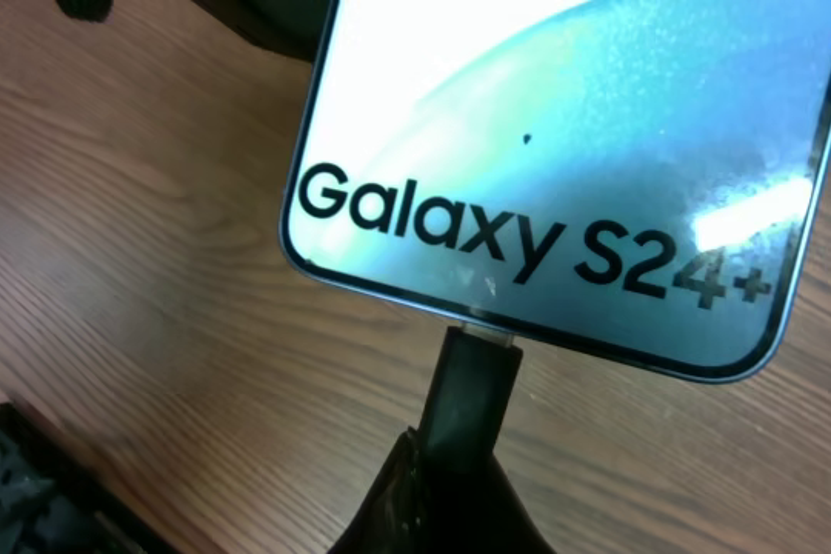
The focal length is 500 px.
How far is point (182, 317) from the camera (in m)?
0.333
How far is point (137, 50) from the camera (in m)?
0.362
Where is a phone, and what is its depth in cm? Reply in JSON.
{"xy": [559, 163], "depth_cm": 6.9}
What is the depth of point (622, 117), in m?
0.067
